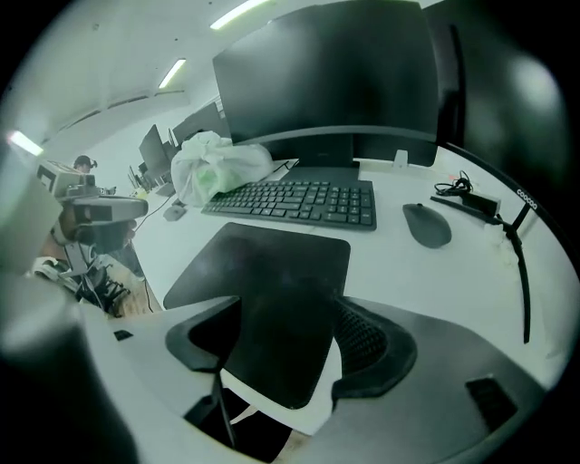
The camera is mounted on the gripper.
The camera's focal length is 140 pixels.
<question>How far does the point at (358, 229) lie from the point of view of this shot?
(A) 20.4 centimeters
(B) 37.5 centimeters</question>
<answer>A</answer>
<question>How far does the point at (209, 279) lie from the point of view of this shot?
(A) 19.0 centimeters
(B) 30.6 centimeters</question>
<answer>A</answer>
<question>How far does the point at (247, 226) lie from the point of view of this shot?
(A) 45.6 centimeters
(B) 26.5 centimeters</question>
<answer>B</answer>
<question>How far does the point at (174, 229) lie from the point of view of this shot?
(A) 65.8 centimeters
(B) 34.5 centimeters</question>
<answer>B</answer>
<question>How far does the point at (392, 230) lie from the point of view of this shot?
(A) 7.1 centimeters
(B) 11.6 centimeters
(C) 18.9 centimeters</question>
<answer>C</answer>
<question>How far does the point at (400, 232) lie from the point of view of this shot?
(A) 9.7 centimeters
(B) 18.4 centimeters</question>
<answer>B</answer>
